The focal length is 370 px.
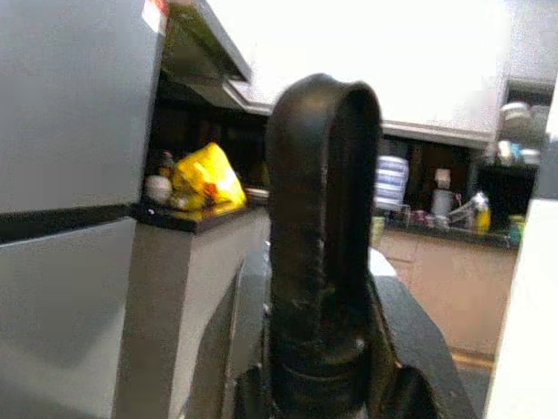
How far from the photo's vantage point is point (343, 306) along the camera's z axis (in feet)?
0.248

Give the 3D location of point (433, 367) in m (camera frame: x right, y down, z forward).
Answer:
(0.026, 0.027, 0.063)

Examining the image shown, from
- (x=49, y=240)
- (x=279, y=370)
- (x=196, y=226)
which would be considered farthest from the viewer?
(x=196, y=226)

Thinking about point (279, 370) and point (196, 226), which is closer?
point (279, 370)

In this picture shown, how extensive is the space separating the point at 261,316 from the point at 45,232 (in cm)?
56.4

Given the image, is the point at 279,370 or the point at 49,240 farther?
the point at 49,240

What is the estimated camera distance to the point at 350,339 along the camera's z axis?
0.073 m

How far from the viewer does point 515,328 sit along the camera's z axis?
4.035ft

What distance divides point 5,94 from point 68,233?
21.6 cm

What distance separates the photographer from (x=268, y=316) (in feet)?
0.237

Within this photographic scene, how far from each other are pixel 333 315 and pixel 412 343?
0.015m

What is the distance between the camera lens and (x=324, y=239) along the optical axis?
0.240 ft

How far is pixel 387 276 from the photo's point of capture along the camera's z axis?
0.079m

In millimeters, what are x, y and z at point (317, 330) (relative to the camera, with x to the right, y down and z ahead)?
(7, 22, 70)

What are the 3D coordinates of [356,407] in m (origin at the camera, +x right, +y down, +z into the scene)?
(0.016, 0.040, 0.075)

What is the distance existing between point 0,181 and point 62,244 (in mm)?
146

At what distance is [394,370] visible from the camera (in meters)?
0.065

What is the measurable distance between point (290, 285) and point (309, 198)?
0.016m

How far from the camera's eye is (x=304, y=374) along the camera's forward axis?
0.072 metres

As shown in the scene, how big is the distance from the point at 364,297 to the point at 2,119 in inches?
19.89

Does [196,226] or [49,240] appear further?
[196,226]

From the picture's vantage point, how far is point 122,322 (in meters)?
0.795

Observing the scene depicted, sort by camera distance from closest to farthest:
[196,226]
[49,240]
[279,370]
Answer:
[279,370] → [49,240] → [196,226]
